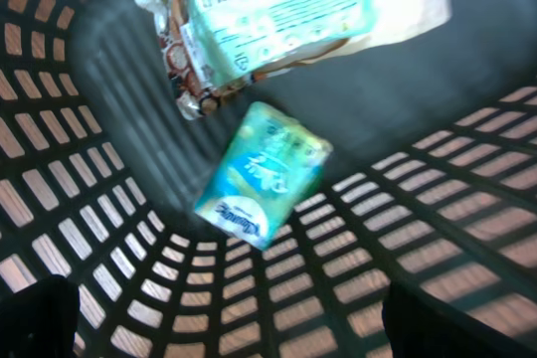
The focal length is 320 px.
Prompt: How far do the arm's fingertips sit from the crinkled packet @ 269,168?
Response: About 100 mm

